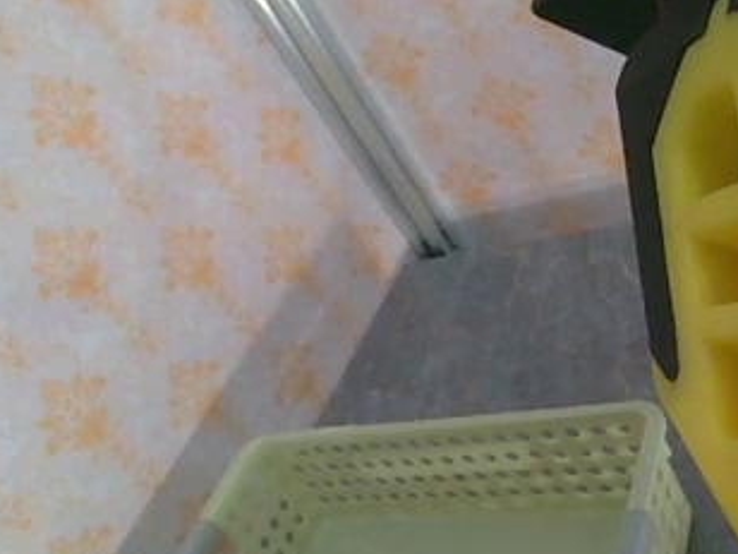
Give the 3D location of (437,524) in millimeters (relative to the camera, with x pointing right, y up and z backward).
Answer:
(43, -155, -580)

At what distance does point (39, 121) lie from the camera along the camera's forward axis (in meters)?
0.620

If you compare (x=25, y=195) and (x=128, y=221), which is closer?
(x=25, y=195)

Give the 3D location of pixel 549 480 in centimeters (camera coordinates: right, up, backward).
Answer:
(10.1, -11.4, -51.4)

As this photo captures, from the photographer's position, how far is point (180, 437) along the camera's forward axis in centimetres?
65.8

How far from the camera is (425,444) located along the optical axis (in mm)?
539

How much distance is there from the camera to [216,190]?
28.30 inches

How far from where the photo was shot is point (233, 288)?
716 millimetres

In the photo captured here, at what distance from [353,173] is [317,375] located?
18.4 centimetres

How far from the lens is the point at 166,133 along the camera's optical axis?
691 mm

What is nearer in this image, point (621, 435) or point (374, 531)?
point (621, 435)

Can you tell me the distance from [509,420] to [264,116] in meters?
0.372

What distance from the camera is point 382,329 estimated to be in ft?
2.605

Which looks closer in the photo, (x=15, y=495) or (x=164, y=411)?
(x=15, y=495)

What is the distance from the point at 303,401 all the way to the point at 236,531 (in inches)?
6.94

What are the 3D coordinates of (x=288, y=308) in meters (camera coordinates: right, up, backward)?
(-0.062, -0.026, -0.756)

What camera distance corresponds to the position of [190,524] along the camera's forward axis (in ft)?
2.137

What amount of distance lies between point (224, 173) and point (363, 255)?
0.516ft

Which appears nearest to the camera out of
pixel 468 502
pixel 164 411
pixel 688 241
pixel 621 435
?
pixel 688 241

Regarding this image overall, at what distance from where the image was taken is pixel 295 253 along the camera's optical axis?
2.526 feet

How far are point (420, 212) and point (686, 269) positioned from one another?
76.3 cm

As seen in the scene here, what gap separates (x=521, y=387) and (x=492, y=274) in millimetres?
147

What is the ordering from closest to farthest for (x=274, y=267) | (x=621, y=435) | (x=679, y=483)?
(x=621, y=435), (x=679, y=483), (x=274, y=267)
